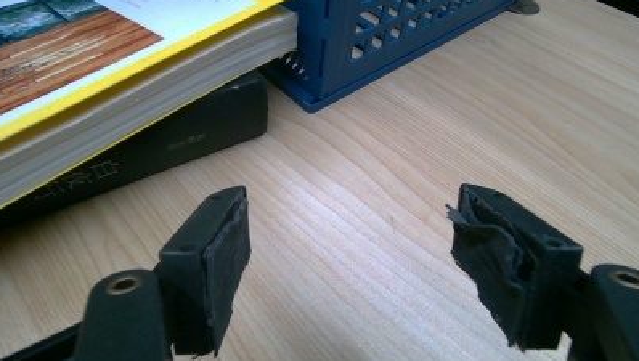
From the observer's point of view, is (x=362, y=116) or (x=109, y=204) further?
(x=362, y=116)

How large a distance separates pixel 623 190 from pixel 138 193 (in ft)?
0.88

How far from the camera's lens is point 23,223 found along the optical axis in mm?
155

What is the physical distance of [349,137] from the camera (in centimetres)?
20.6

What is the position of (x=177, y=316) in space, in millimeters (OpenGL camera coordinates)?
(-28, -27, -68)

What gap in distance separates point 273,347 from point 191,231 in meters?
0.08

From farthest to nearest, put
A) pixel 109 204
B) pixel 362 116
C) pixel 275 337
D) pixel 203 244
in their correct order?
pixel 362 116 → pixel 109 204 → pixel 275 337 → pixel 203 244

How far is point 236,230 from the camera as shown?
0.09m

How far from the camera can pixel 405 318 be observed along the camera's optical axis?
14.5 centimetres

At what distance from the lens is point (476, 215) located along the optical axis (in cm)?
8.8

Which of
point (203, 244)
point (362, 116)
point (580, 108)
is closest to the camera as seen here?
point (203, 244)

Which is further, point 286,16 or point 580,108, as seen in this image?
point 580,108

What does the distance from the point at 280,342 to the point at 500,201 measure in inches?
3.85

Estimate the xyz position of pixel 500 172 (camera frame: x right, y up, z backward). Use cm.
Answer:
(10.5, 0.5, -20.1)

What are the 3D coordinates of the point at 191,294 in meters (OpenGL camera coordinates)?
(-0.024, -0.022, -0.067)

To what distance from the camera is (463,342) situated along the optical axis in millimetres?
142

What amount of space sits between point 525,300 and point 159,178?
0.537 ft

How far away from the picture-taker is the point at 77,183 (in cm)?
15.1

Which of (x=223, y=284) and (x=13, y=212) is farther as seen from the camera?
(x=13, y=212)

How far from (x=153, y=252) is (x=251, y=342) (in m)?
0.06

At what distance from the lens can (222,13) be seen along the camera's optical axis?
15.4 cm

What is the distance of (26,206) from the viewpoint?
14.6cm

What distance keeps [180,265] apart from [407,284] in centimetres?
11.5
